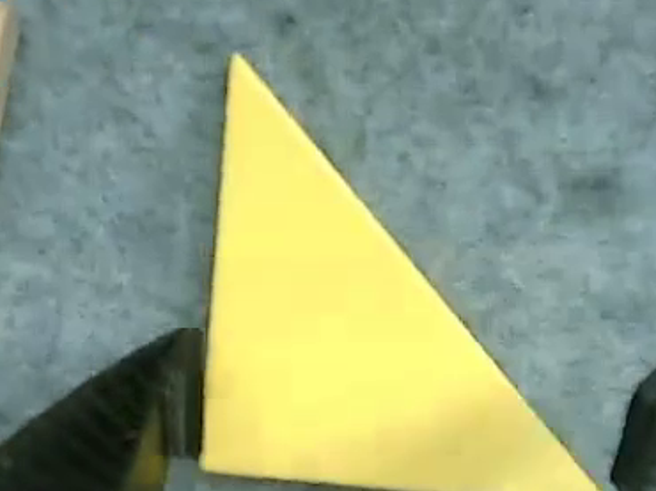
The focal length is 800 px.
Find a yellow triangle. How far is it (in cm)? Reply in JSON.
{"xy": [332, 325], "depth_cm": 12.5}
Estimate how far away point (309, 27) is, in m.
0.128
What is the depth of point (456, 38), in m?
0.129
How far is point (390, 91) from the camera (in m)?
0.130
